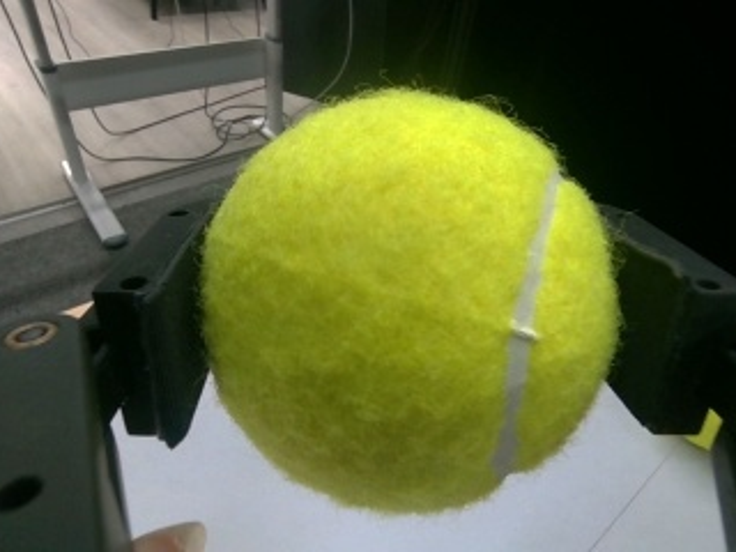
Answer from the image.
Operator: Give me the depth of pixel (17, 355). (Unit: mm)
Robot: 67 mm
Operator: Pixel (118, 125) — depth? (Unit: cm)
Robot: 204.6 cm
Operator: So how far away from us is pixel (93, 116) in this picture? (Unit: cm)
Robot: 208.7 cm
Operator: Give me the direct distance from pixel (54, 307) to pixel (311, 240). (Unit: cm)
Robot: 146.2 cm
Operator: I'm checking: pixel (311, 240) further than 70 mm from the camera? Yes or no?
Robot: no
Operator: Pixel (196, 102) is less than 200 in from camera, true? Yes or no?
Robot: yes
